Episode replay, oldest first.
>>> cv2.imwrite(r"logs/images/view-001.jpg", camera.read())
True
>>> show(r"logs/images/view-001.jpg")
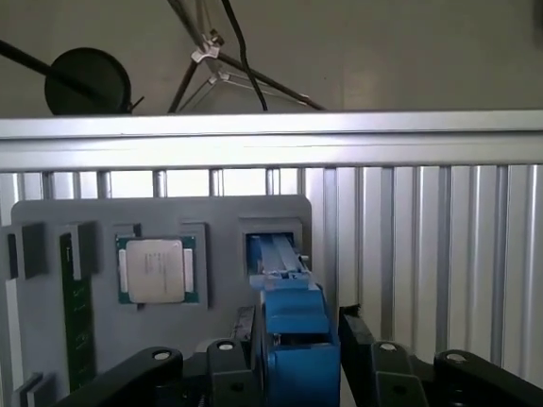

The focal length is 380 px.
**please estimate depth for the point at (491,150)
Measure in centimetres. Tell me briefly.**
Close to 26.6 centimeters.

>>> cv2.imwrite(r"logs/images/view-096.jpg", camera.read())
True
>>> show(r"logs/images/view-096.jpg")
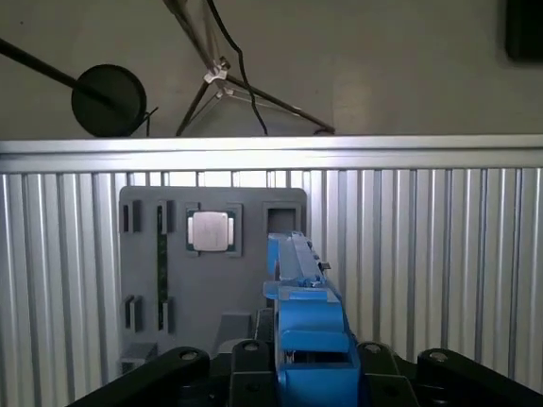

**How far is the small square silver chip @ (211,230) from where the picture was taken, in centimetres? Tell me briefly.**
Around 40.0 centimeters.

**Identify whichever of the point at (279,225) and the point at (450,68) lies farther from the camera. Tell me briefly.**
The point at (450,68) is further.

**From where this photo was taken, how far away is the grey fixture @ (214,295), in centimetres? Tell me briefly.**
Estimated at 41.4 centimeters.

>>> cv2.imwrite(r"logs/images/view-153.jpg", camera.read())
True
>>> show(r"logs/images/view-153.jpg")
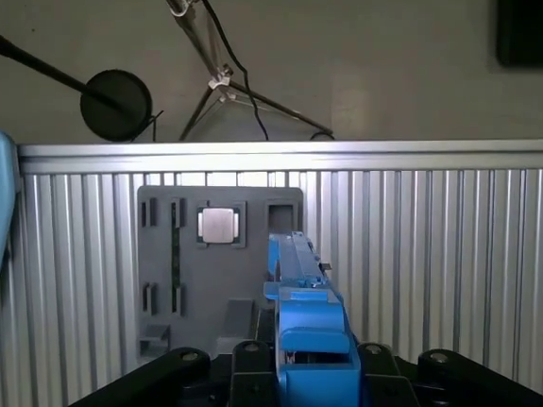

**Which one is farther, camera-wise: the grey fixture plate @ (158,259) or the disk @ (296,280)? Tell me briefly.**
The grey fixture plate, I'd say.

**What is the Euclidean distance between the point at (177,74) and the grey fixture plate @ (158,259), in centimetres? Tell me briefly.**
That's roughly 96.5 centimeters.

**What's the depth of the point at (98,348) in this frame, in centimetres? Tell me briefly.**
The camera is 47.4 centimeters from the point at (98,348).

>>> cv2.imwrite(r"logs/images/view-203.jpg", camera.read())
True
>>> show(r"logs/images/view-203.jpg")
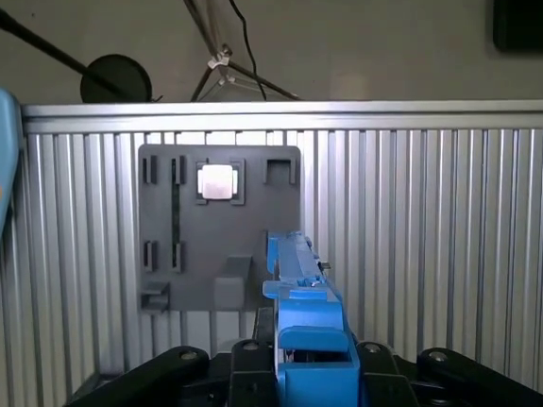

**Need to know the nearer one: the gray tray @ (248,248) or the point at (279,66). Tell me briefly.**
the gray tray @ (248,248)

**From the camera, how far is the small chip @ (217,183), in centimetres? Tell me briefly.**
46.5 centimeters.

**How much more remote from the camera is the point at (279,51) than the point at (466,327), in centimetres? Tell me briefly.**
78.5 centimeters farther.

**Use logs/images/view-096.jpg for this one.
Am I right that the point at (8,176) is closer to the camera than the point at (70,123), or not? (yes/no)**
Yes

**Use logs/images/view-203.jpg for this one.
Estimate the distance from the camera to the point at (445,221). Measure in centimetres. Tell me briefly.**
The camera is 49.3 centimeters from the point at (445,221).

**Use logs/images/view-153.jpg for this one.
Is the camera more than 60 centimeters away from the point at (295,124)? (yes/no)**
Yes

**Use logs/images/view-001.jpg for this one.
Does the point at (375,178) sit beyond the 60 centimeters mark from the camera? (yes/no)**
No

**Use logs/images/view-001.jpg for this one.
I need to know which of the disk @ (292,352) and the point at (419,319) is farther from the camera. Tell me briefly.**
The point at (419,319), by depth.

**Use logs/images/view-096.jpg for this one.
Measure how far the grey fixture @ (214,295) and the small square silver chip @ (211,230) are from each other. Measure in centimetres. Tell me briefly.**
I get 7.4 centimeters.

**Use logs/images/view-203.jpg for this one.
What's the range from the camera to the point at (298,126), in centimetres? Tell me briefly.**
The point at (298,126) sits about 48.2 centimeters away.

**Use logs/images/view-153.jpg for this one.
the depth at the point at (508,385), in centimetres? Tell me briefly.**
About 9.7 centimeters.

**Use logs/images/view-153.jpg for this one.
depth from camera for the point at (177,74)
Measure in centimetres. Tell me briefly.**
Looks like 126.3 centimeters.

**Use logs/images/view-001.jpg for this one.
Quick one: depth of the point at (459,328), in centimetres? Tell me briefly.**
Roughly 26.8 centimeters.

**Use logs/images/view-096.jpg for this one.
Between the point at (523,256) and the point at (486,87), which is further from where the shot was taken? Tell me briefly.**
The point at (486,87) is further away.

